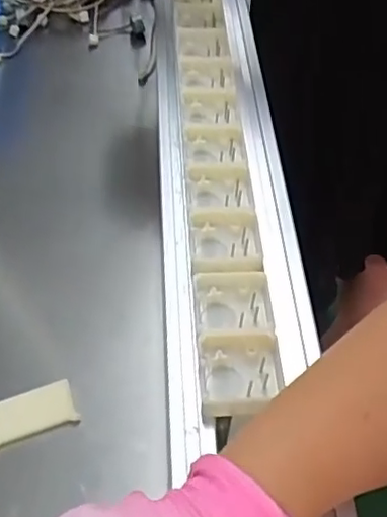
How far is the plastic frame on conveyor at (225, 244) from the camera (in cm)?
48.4
